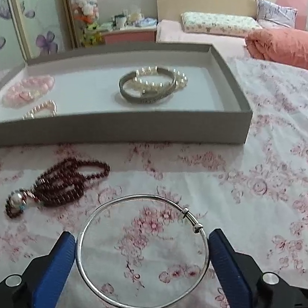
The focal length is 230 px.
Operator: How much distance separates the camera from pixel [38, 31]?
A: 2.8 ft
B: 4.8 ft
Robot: B: 4.8 ft
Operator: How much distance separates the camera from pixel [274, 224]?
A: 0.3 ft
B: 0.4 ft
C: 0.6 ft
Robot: B: 0.4 ft
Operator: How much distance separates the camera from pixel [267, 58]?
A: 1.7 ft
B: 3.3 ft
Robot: B: 3.3 ft
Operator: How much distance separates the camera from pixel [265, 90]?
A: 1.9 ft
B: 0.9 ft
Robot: B: 0.9 ft
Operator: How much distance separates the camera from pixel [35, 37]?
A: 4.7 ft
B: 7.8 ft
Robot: A: 4.7 ft
